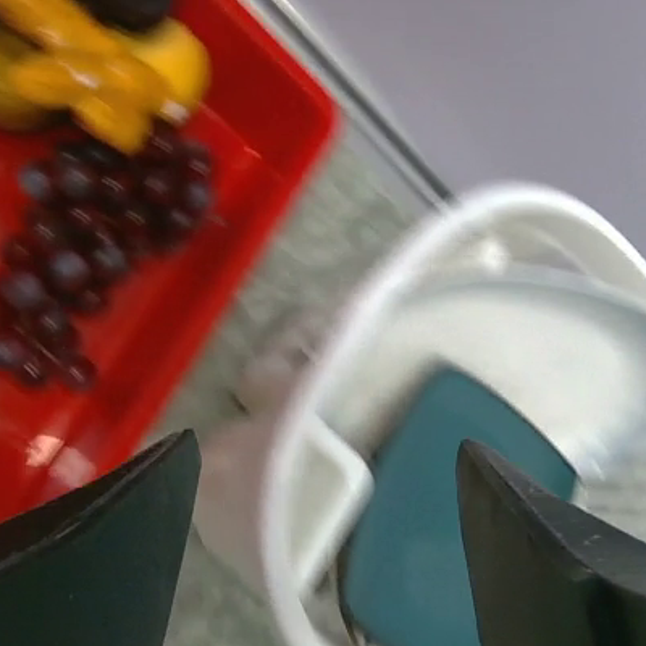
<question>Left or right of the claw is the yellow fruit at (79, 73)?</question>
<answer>left</answer>
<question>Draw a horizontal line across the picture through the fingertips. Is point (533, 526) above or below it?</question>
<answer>below</answer>
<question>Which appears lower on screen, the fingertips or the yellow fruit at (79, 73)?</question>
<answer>the fingertips</answer>
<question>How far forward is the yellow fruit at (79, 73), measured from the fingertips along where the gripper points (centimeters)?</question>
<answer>approximately 19.9 cm</answer>
